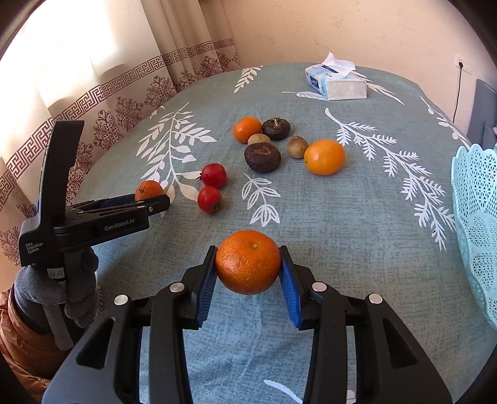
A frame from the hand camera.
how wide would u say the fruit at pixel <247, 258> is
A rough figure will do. ~4 centimeters
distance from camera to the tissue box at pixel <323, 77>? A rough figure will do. ~28 centimeters
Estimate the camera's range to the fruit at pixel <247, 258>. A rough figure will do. ~10 centimeters
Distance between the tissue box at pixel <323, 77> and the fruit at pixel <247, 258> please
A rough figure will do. ~35 centimeters
